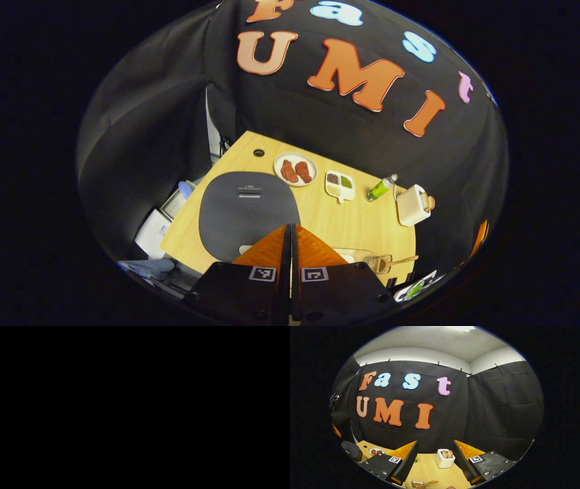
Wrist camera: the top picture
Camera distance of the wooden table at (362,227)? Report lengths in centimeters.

55.0

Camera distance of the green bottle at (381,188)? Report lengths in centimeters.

59.9

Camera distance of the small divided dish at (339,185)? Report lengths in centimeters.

69.9

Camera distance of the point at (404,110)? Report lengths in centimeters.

50.1

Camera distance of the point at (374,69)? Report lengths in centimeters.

41.0

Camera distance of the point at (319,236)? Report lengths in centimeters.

48.5

